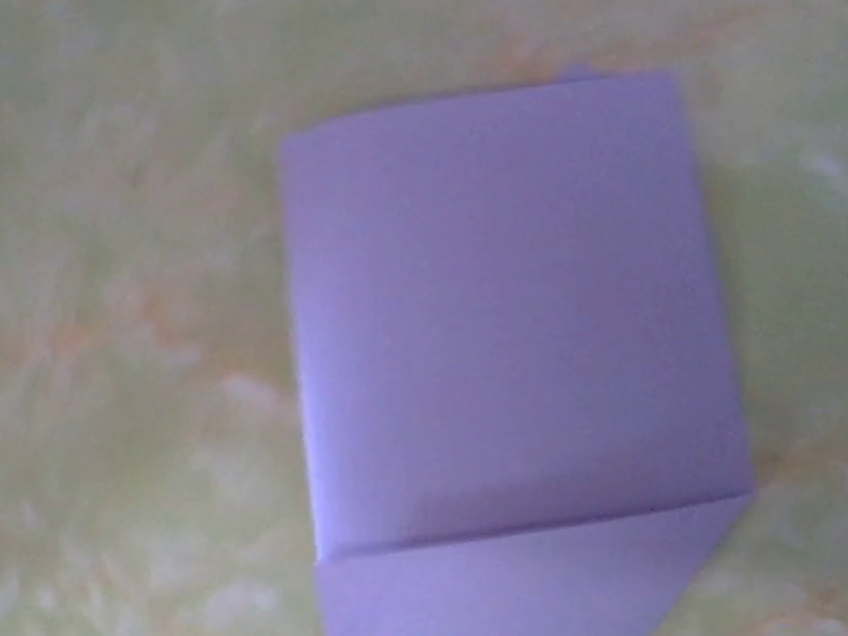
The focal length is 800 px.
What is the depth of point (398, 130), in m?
0.20
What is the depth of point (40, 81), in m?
0.24
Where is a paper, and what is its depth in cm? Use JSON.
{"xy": [525, 439], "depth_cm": 18.6}
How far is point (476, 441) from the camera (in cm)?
19.0
